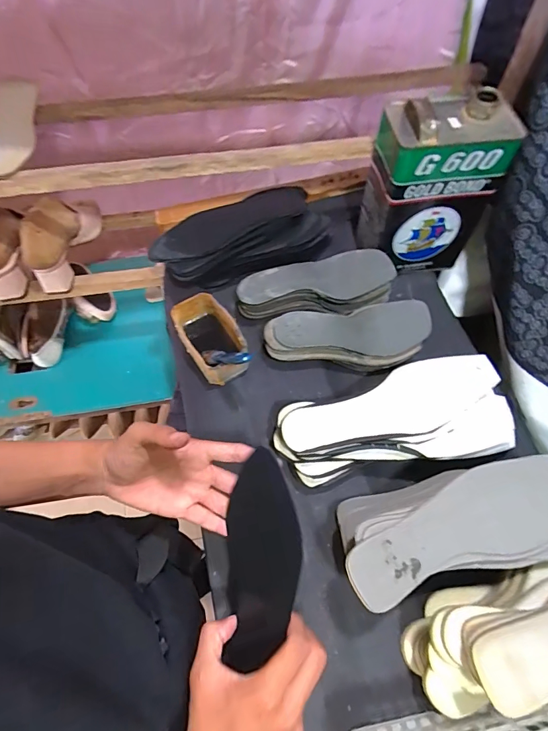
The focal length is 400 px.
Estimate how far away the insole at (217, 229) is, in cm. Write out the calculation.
Endpoints: (149, 256), (305, 194)
Physical size ≈ 26.6 cm
Size in pixels = √((305 − 149)² + (256 − 194)²) = 168 px
Distance = focal length × physical size ÷ size in pixels = 400 × 26.6 ÷ 168 = 63.3 cm
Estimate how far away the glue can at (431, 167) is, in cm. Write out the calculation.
Endpoints: (440, 95), (440, 270)
Physical size ≈ 26.5 cm
Size in pixels = 270 − 95 = 175 px
Distance = focal length × physical size ÷ size in pixels = 400 × 26.5 ÷ 175 = 60.6 cm
